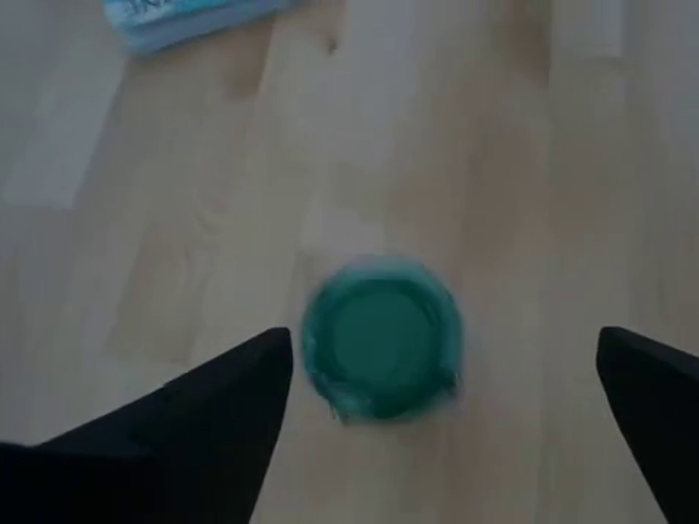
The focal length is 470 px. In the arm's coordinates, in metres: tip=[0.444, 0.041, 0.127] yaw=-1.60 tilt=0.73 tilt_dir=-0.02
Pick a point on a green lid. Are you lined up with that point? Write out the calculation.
Green lid: at (379, 338)
Where the gripper would land, going straight down: (442, 356)
Error right in the picture ~ -0.016 m
Error up in the picture ~ 0.005 m
Picture right, in the arm's axes = (cos(yaw), sin(yaw)) = (cos(-1.60), sin(-1.60)) = (-0.029, -1.000)
Picture up, in the arm's axes = (-sin(yaw), cos(yaw)) = (1.000, -0.029)
Move = error right * picture right + error up * picture up = -0.016 * (-0.029, -1.000) + 0.005 * (1.000, -0.029) = (0.005, 0.016) m
Goal = tip + move = (0.444, 0.041) + (0.005, 0.016) = (0.449, 0.057) m
Length of the move = sqrt(0.005**2 + 0.016**2) = 0.017 m
Lined up (within 0.02 m)? 0.017 < 0.02, so yes
